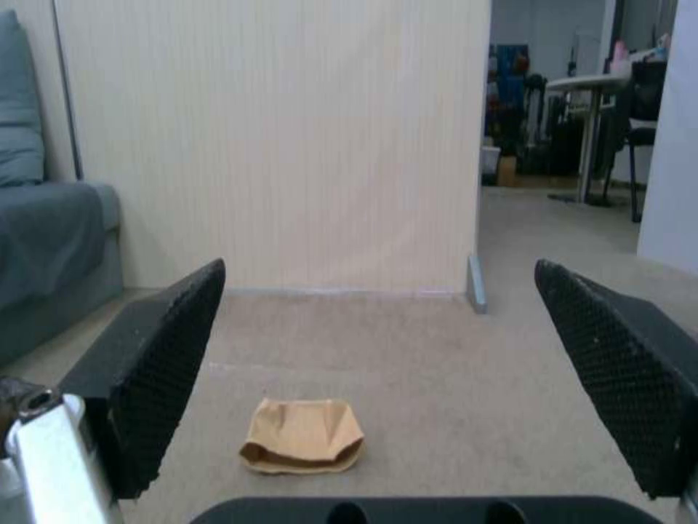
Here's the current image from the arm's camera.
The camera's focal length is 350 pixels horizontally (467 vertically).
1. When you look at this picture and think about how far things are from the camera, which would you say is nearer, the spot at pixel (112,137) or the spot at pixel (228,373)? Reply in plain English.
Between the spot at pixel (228,373) and the spot at pixel (112,137), the nearer to the camera turns out to be the spot at pixel (228,373).
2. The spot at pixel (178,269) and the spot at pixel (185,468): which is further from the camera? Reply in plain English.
In this photo, of the spot at pixel (178,269) and the spot at pixel (185,468), the more distant one is the spot at pixel (178,269).
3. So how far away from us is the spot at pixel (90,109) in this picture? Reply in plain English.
The estimated depth of the spot at pixel (90,109) from the camera is 114.2 centimetres.
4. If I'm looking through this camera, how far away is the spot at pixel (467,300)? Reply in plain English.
From the lens, the spot at pixel (467,300) is about 115.5 centimetres away.
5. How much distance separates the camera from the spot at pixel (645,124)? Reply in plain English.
Along the camera's viewing axis, the spot at pixel (645,124) is 229.2 centimetres out.
